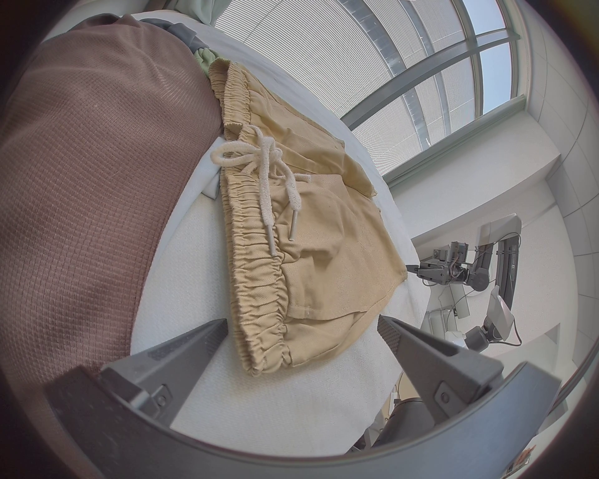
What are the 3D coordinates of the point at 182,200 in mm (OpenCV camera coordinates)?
(-75, -25, 88)

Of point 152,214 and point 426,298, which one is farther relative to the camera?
point 426,298

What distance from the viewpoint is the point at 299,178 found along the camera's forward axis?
0.16 meters

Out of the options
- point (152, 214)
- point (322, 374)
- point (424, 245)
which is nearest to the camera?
point (152, 214)

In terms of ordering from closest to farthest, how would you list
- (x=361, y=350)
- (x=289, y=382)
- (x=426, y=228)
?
(x=289, y=382), (x=361, y=350), (x=426, y=228)

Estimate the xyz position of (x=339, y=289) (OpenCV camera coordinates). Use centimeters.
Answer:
(4.1, 5.0, 15.9)

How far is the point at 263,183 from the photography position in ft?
0.36

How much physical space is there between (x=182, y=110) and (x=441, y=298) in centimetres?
309.1

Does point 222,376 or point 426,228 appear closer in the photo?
point 222,376

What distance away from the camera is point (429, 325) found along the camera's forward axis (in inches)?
68.00

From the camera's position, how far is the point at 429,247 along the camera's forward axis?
6.791ft

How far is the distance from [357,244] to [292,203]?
14.9 centimetres

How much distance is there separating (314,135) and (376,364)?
1.410 feet

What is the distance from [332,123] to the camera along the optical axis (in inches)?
26.21

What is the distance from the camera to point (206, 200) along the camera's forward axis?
10.9 cm

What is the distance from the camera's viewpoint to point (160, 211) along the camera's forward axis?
6.8cm

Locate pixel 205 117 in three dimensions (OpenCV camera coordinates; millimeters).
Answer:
(-82, -107, 106)

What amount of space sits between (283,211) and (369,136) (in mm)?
1753

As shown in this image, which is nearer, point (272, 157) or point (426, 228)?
point (272, 157)

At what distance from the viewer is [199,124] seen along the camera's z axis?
9.9 centimetres

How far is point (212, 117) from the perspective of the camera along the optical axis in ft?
0.38

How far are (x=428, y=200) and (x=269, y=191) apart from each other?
2.26 metres

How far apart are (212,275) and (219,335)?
0.04m
